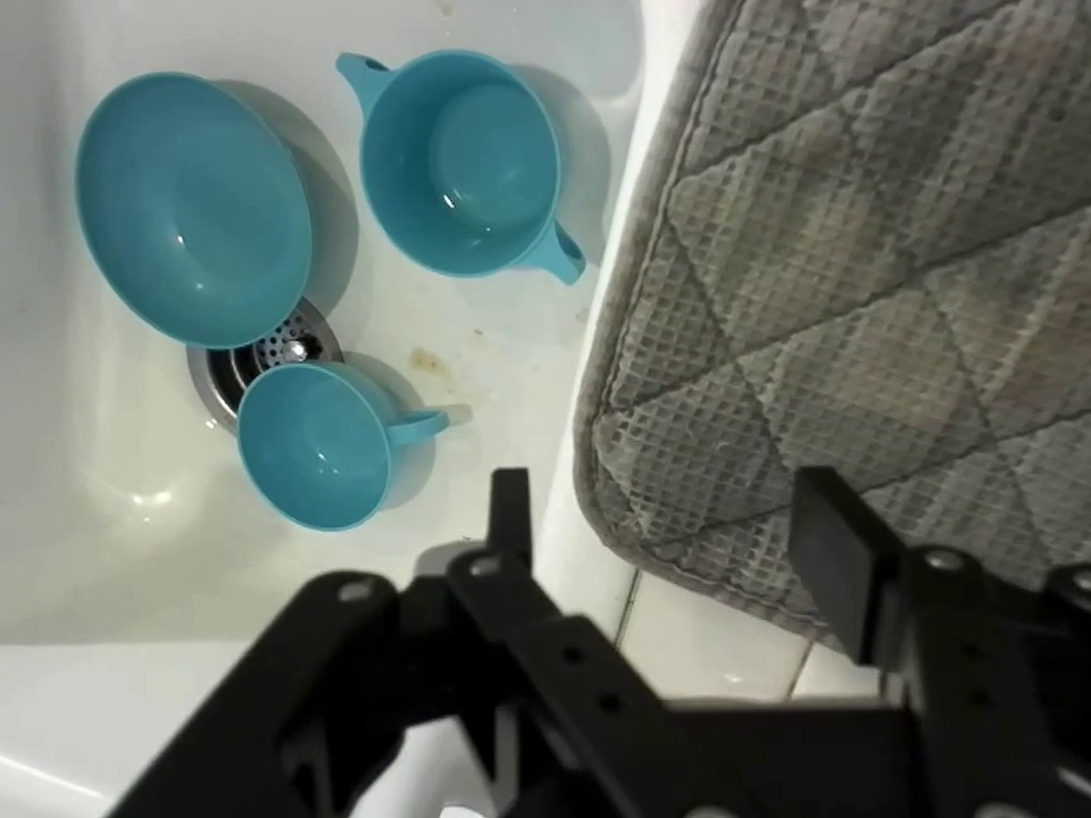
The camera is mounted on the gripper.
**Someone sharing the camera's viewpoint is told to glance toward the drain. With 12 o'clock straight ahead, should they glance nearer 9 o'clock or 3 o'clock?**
9 o'clock

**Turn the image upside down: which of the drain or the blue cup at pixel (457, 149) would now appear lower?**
The blue cup

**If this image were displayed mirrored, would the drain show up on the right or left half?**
Right

